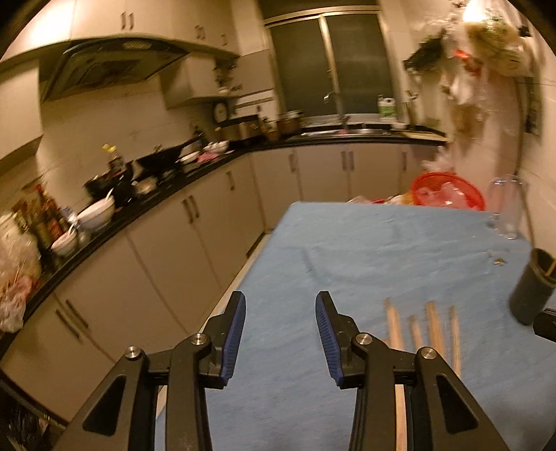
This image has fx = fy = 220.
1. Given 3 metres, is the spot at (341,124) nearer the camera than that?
yes
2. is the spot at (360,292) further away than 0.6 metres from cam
no
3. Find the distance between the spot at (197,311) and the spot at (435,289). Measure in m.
around 1.14 metres
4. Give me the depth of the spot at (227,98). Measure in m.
around 1.82 metres
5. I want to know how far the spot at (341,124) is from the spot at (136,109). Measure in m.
around 1.56 metres
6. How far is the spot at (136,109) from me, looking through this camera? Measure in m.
around 1.15 metres
